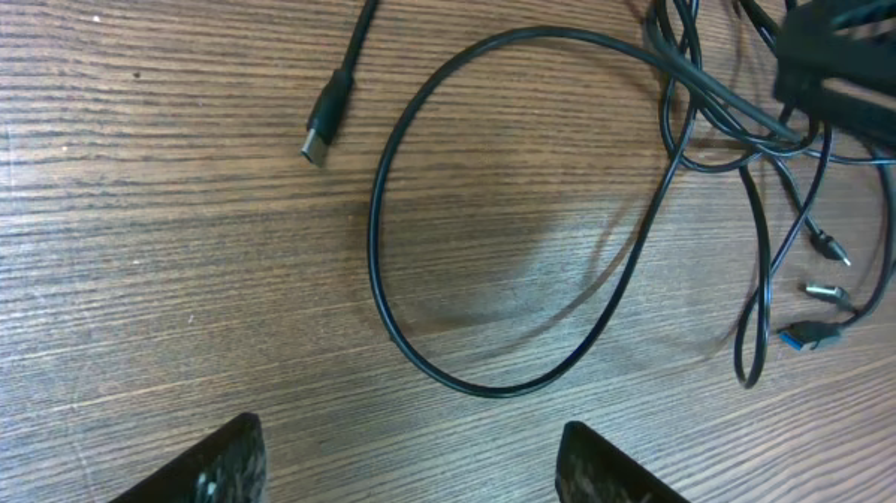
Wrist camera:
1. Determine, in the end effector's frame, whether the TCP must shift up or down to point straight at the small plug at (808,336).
down
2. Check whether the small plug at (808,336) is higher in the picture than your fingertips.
yes
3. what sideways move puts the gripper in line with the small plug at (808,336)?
21.7 cm to the right
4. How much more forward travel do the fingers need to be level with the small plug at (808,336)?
~15.4 cm
